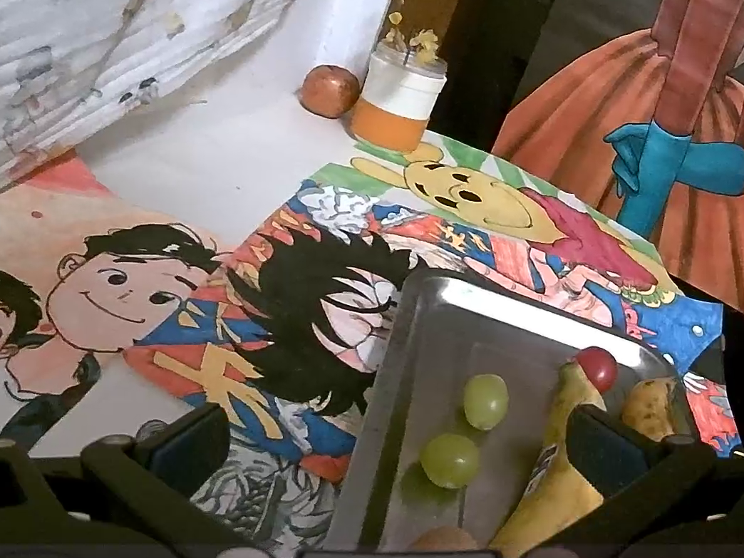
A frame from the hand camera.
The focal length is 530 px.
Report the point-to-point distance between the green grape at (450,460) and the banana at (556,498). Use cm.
4.8
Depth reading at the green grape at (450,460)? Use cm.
21.1
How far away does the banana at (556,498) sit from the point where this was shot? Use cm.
19.3
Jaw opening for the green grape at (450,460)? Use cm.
2.5
